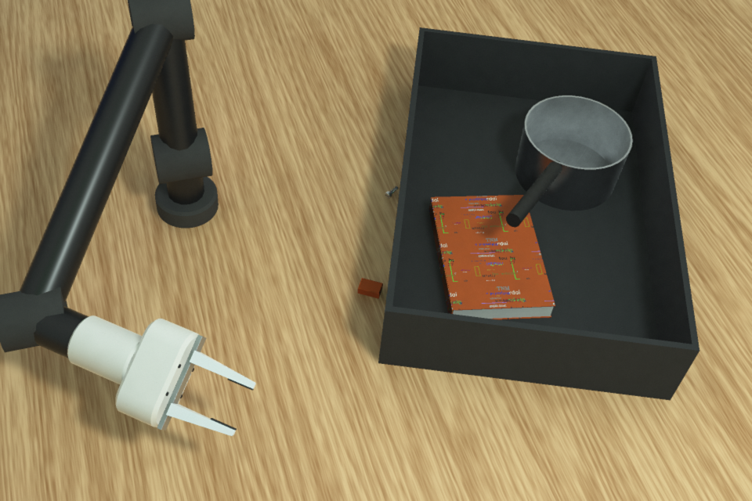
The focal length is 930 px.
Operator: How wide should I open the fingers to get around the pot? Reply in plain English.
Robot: In reality, the pot is 16 cm wide.
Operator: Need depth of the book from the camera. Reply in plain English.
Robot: Measured from the camera, the book is 137 cm away.
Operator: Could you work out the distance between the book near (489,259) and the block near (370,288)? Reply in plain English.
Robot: The real-world distance between the book near (489,259) and the block near (370,288) is approximately 18 cm.
